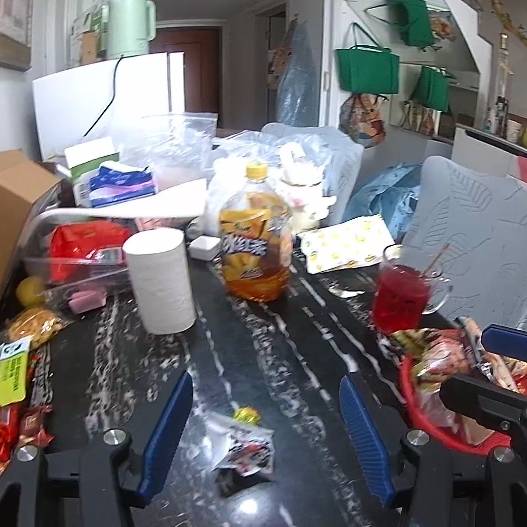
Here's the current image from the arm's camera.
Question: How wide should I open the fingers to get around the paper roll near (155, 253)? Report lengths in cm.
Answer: 7.3

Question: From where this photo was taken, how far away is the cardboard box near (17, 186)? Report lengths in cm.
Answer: 32.1

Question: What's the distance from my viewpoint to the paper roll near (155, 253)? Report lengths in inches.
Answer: 13.4

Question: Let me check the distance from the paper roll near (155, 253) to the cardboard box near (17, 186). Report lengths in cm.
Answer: 25.1

